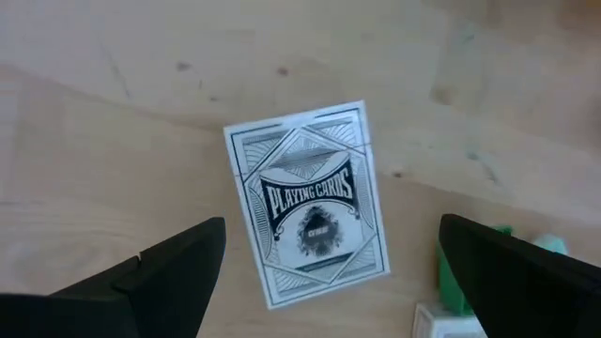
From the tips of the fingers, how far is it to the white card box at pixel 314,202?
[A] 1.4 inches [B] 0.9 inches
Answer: [A] 1.4 inches
